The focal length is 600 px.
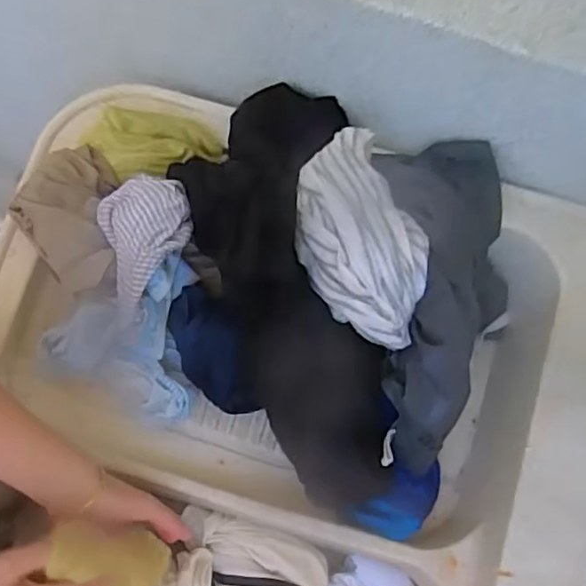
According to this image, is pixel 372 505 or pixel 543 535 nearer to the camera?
pixel 543 535

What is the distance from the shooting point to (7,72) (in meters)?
0.713

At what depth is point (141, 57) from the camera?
0.657m

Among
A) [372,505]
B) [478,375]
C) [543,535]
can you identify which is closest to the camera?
[543,535]

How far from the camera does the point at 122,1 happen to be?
604mm

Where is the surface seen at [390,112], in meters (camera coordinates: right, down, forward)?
(0.083, -0.151, 0.613)

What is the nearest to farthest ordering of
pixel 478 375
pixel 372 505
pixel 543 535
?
pixel 543 535, pixel 372 505, pixel 478 375

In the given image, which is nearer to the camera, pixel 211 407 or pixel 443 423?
pixel 443 423

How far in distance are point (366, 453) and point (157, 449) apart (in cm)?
20.1

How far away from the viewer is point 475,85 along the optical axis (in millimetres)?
557

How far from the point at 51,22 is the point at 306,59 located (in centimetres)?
26.0

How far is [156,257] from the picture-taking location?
0.519m

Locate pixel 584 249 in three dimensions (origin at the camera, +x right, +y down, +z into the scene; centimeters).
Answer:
(26.4, -2.8, 60.8)

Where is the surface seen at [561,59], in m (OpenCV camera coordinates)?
(0.193, -0.159, 0.517)

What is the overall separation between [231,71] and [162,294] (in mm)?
233

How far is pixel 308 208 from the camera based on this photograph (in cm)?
53.7

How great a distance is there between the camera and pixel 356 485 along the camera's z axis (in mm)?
570

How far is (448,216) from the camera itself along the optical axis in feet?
2.095

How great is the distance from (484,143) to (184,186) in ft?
0.886

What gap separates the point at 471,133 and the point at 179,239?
27.7 cm

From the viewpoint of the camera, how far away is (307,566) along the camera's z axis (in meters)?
0.574

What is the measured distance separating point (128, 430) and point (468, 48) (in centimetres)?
42.2

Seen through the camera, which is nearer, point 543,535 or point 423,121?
point 543,535
